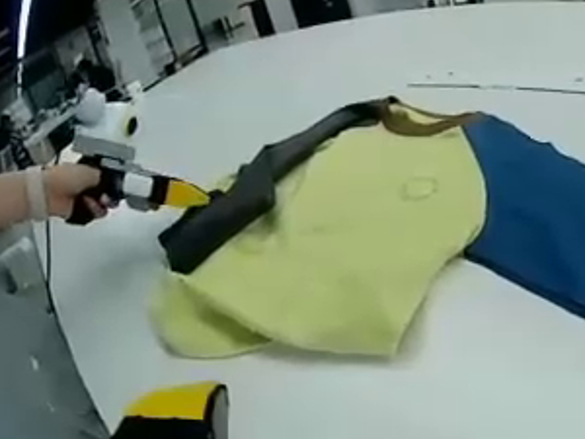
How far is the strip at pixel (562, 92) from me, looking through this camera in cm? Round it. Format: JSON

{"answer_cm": 39}

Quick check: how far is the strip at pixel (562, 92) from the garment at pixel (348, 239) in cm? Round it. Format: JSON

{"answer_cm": 32}

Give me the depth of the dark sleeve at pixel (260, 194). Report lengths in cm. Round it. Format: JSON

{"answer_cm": 41}

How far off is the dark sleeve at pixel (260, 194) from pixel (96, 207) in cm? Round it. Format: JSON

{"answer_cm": 20}

